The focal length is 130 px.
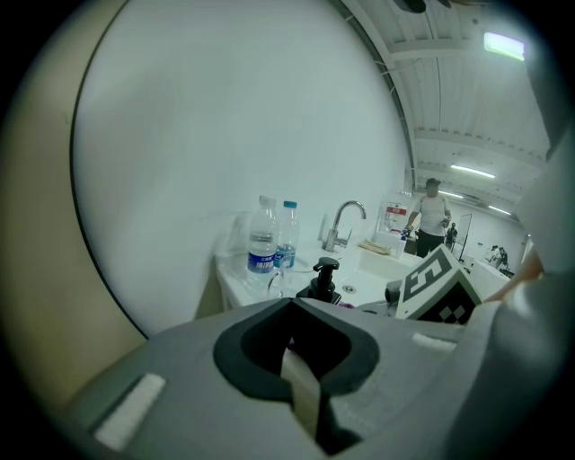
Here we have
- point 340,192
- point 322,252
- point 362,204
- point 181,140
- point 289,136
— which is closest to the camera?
point 181,140

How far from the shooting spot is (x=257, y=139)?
35.2 cm

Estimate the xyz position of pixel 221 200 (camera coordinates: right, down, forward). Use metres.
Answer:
(-0.182, -0.078, 0.339)

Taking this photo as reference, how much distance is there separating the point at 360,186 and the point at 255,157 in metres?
0.782

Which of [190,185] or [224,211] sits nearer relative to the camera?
[190,185]

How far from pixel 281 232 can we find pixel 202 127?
0.333 m

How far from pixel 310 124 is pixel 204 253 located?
59.3 cm

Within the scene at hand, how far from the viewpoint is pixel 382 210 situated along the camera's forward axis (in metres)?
1.308

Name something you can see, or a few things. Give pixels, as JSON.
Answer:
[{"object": "person", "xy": [431, 215]}]

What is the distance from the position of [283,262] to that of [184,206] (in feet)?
0.916

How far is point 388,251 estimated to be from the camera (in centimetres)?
77.1

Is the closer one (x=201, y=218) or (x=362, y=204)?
(x=201, y=218)

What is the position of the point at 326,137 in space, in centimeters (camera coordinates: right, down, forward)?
(16.8, -41.3, 53.0)

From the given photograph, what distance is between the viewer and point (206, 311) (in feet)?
1.225

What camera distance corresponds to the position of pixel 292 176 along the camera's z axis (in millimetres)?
469

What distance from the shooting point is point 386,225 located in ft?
4.082

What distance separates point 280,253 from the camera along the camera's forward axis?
317 millimetres

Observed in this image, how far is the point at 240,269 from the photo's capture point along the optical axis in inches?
13.52
